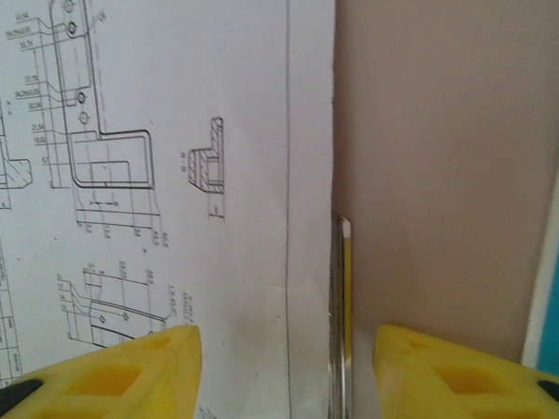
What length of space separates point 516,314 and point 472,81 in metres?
0.054

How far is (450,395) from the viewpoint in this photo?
0.059 metres

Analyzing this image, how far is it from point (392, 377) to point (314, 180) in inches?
1.98

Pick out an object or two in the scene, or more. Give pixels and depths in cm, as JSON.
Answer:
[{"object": "thin metal clip", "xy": [340, 320], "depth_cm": 10.0}]

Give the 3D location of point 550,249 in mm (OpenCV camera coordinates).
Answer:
(58, 9, 76)

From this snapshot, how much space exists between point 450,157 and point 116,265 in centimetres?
12.2

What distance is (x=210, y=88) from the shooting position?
107 millimetres

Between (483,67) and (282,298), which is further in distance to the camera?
(282,298)

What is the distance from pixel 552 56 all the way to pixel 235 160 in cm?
7.9

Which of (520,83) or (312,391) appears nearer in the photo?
(520,83)

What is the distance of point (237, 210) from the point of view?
0.359 ft

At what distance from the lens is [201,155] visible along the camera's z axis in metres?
0.113

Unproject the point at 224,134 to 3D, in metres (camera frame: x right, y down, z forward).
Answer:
(-0.016, -0.022, 0.107)

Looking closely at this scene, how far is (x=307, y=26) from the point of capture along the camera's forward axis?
0.091m

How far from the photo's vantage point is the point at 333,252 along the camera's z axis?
0.098 m

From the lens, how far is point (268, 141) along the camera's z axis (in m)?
0.101

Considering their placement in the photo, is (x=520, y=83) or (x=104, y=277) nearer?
(x=520, y=83)

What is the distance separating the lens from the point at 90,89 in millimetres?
132
